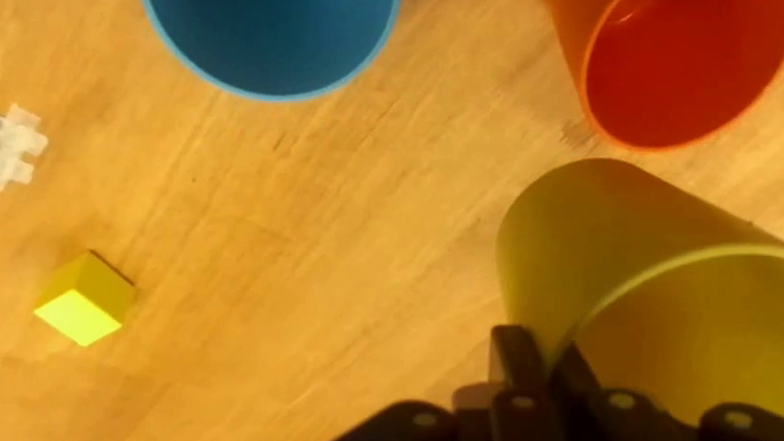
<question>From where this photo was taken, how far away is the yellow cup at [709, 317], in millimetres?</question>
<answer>202</answer>
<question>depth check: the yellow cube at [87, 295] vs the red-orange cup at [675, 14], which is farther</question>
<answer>yellow cube</answer>
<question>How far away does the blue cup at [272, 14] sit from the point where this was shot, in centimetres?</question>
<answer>26.4</answer>
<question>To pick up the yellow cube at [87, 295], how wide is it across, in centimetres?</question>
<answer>4.4</answer>
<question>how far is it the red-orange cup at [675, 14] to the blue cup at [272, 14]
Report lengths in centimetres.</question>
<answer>16.5</answer>
